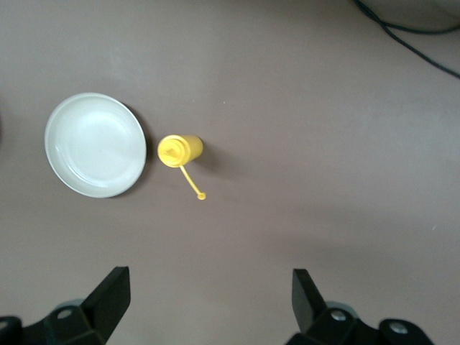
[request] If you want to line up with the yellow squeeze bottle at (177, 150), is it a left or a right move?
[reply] left
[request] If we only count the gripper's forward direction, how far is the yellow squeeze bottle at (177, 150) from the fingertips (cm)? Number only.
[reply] 24.4
